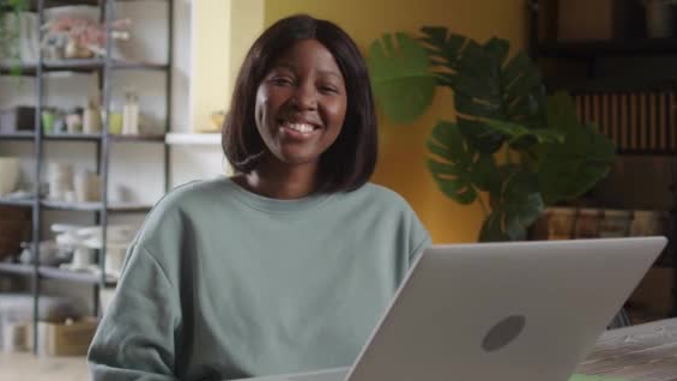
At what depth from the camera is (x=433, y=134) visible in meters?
4.15

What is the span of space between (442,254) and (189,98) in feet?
15.4

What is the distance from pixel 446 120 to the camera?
4.46 metres

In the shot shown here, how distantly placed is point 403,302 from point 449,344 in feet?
0.37

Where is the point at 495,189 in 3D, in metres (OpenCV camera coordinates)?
(0.57, 0.00, 4.16)

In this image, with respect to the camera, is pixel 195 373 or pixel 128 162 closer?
pixel 195 373

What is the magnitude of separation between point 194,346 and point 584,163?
9.58 ft

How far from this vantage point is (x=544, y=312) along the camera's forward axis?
45.1 inches

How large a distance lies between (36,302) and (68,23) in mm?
1467

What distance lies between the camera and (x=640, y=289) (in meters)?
4.53

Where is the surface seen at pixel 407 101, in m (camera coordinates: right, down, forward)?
(0.25, -0.32, 4.11)

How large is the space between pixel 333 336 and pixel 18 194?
5.04 metres

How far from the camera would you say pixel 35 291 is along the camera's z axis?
19.6 feet

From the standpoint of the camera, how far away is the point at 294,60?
158 centimetres

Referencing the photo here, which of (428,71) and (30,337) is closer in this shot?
(428,71)

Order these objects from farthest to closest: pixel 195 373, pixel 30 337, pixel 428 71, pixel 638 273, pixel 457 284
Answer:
pixel 30 337 → pixel 428 71 → pixel 195 373 → pixel 638 273 → pixel 457 284

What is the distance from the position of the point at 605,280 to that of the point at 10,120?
5.46 metres

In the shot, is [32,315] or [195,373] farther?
[32,315]

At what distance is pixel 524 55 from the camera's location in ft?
13.7

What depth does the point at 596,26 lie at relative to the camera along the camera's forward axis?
15.7ft

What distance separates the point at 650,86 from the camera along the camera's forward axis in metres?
4.52

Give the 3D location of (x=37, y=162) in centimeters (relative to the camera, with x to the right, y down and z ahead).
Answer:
(-161, -15, 609)

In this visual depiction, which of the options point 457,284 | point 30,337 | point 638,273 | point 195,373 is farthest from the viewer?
point 30,337
